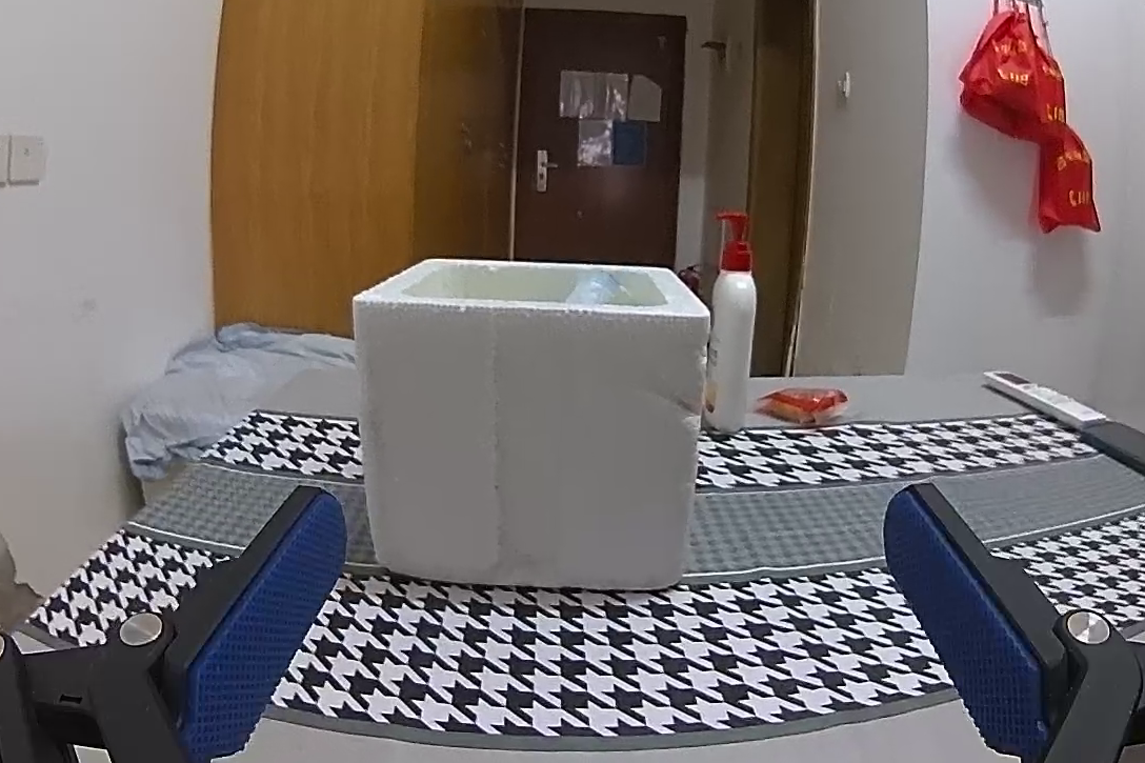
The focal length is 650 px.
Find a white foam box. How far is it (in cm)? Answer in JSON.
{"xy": [524, 424], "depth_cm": 31.7}
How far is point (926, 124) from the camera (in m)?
1.48
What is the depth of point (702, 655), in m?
0.29
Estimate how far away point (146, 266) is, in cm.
120.2
